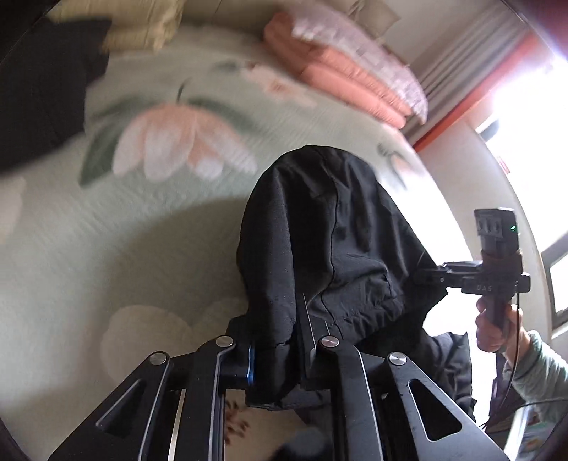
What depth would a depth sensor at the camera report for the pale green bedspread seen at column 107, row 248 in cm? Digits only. 14.8
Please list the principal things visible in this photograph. Floral bedspread, black garment, folded pink bedding, cushions, grippers, a hand
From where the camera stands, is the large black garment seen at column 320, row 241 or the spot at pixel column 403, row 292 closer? large black garment seen at column 320, row 241
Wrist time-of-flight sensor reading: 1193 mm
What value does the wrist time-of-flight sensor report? 1193 mm
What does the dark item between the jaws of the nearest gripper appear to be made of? It appears to be made of fabric.
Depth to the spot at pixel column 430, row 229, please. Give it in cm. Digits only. 49.7
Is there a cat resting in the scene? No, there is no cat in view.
